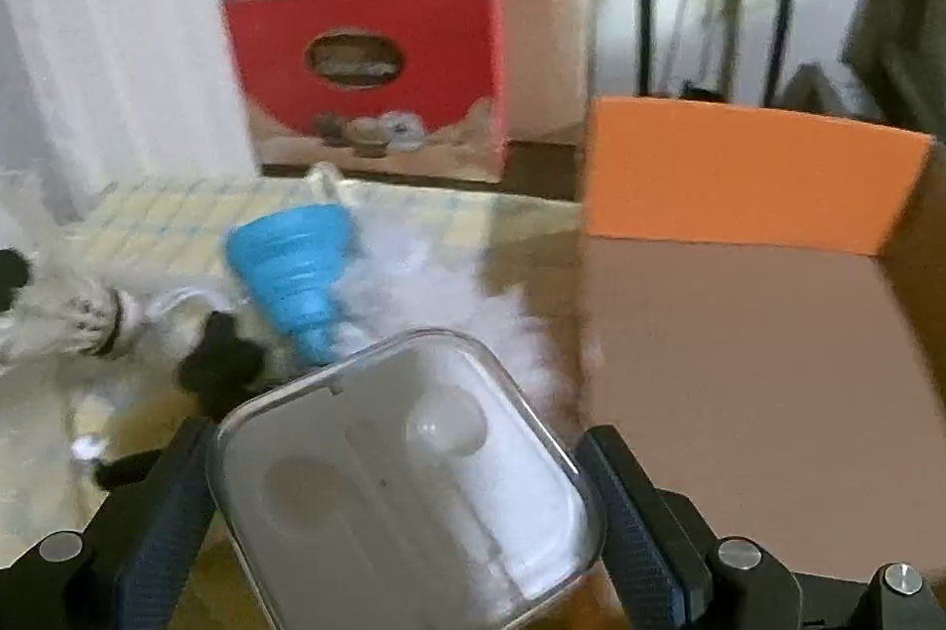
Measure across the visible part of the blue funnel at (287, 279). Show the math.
True size ≈ 4.7 cm
Endpoints: (233, 271), (333, 286)
Size in the image = √((333 − 233)² + (286 − 271)²) = 101 px
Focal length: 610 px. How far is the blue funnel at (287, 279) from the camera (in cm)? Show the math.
Depth = focal length × true size / size in the image = 610 × 4.7 / 101 = 28.4 cm
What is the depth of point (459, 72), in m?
0.635
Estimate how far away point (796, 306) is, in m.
0.300
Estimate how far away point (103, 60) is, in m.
0.450
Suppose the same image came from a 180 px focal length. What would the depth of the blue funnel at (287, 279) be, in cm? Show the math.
Depth = focal length × true size / size in the image = 180 × 4.7 / 101 = 8.4 cm
